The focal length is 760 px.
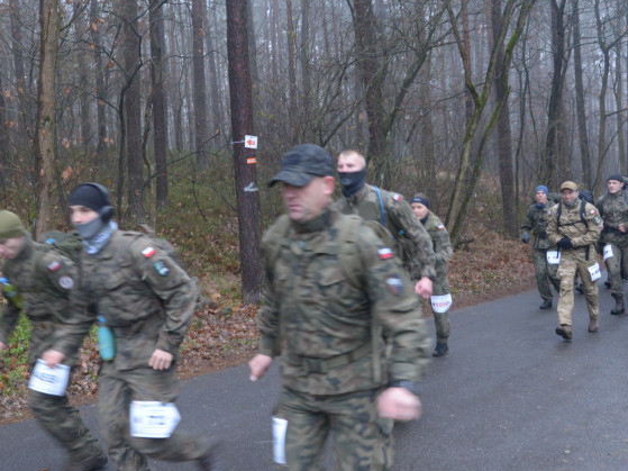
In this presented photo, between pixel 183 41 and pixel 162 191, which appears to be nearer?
pixel 162 191

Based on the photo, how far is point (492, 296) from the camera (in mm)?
14844

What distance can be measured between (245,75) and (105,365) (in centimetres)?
750

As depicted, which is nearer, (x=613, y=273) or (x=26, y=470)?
(x=26, y=470)

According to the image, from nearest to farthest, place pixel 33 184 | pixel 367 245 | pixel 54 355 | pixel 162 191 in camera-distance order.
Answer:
pixel 367 245 < pixel 54 355 < pixel 33 184 < pixel 162 191

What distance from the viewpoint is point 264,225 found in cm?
1512

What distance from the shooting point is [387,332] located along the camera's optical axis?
3530 mm

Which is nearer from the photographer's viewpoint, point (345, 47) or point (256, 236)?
point (256, 236)

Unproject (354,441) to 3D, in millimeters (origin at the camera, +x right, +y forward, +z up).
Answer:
(182, 3528, -947)

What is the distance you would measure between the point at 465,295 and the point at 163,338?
11.0m

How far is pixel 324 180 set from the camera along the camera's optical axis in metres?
3.54

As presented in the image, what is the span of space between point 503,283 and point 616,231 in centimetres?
388

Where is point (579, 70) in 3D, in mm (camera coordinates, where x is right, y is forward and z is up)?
(9133, 27066, 5731)

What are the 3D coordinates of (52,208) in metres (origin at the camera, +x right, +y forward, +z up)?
(-5.52, 15.59, 0.57)

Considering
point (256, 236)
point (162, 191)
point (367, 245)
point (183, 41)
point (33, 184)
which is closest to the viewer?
point (367, 245)

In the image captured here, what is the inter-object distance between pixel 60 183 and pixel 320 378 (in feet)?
41.4

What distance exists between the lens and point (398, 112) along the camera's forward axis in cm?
1640

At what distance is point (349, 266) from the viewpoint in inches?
136

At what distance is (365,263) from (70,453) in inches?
110

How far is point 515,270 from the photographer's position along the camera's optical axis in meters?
18.3

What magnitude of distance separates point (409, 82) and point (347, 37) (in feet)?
5.25

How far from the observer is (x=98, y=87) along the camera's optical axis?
15.9m

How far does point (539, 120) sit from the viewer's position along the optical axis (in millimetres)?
37445
